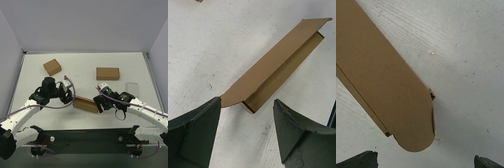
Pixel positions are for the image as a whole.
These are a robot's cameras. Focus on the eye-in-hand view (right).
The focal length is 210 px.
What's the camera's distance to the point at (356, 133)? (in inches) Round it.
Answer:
Close to 10 inches.
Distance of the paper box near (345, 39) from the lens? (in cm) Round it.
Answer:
The paper box near (345, 39) sits about 15 centimetres away.
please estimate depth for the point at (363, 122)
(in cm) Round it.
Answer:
Around 26 centimetres.
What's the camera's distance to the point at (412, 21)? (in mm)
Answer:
Maybe 255 millimetres.
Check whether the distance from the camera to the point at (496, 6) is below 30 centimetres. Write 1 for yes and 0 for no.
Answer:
1
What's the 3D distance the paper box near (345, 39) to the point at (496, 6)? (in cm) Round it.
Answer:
About 19 centimetres, straight-line.
